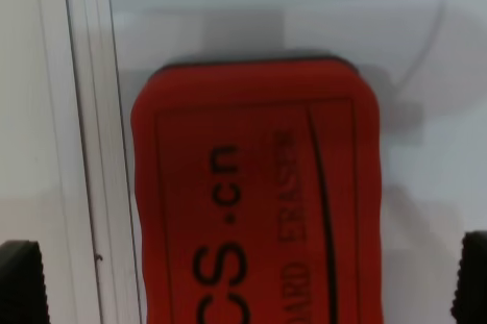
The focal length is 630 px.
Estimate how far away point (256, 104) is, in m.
0.144
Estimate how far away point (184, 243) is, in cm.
14.8
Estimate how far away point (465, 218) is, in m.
0.169
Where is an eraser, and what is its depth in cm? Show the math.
Location: (256, 192)
Endpoints: (138, 205), (381, 202)
Span in the image = sqrt((381 - 138)**2 + (205 - 202)**2) = 243 px
True span ~ 5.6 cm
Depth = focal length * true span / span in the image = 630 * 5.6 / 243 = 14.5 cm
